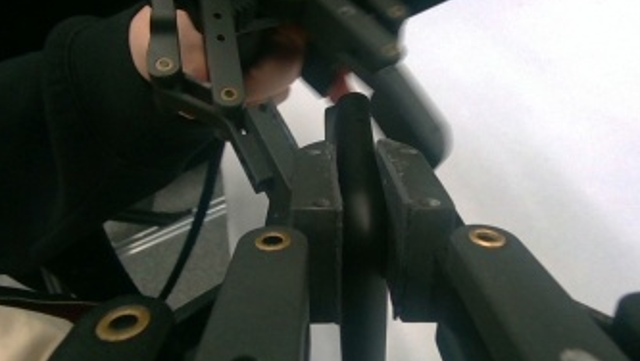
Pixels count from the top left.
Of the two, pixel x=389, y=56 and the thin case seen at x=356, y=148, the one nearest the camera is the thin case seen at x=356, y=148.
Looking through the camera, pixel x=354, y=175 is about 0.100 meters away.
Between pixel x=614, y=135 and pixel x=106, y=102, the lens is nearest to pixel x=106, y=102.
The straight-line distance between the thin case seen at x=356, y=148 and pixel x=471, y=290 is 0.056 meters.
